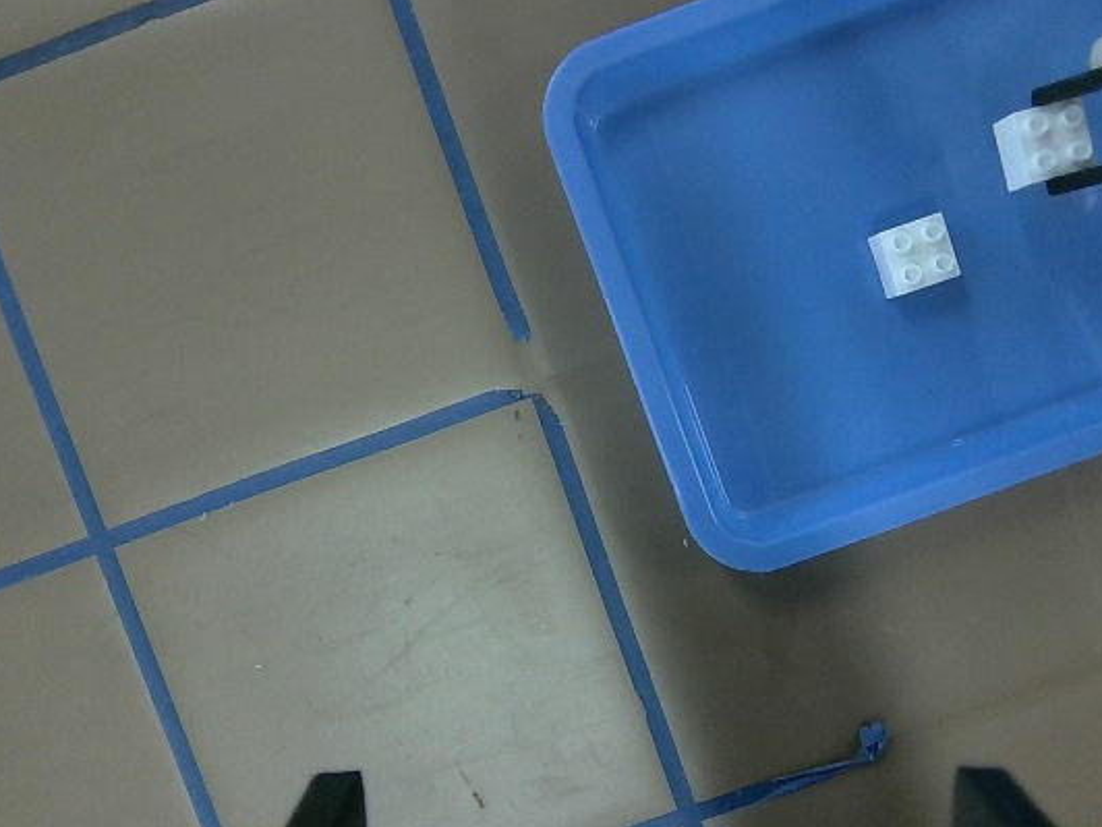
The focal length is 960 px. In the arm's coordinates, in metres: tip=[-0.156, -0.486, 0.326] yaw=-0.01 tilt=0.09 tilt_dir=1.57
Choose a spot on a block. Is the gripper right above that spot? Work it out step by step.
Block: at (912, 253)
Where the gripper would land: (620, 529)
Error right in the picture ≈ 0.143 m
Error up in the picture ≈ 0.135 m
Picture right, in the arm's axes = (cos(yaw), sin(yaw)) = (cos(-0.01), sin(-0.01)) = (1.000, -0.010)
Picture up, in the arm's axes = (-sin(yaw), cos(yaw)) = (0.010, 1.000)
Move = error right · picture right + error up · picture up = 0.143 · (1.000, -0.010) + 0.135 · (0.010, 1.000) = (0.144, 0.134) m
Target = tip + move = (-0.156, -0.486) + (0.144, 0.134) = (-0.012, -0.352) m
Distance to move = √(0.144² + 0.134²) = 0.197 m
Lined up (within 0.02 m)? 0.197 ≥ 0.02, so no
